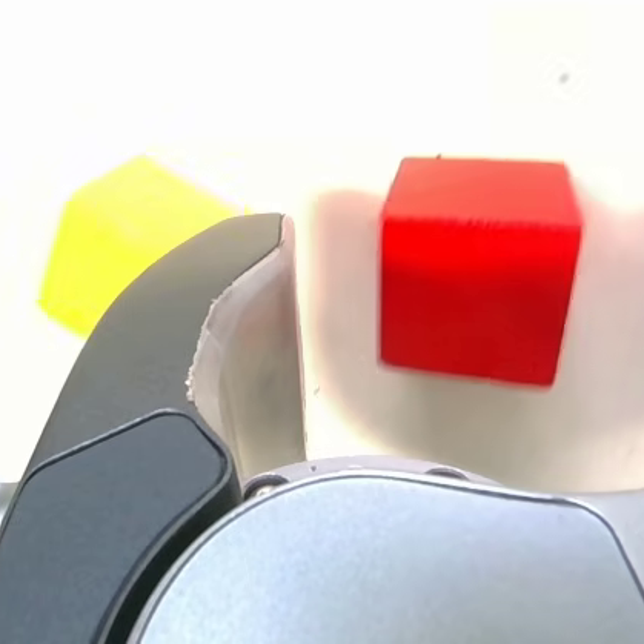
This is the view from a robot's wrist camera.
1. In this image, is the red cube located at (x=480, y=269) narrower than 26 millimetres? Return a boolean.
false
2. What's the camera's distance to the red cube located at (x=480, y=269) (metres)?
0.128 metres
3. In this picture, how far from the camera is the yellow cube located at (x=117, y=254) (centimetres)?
15.1 centimetres
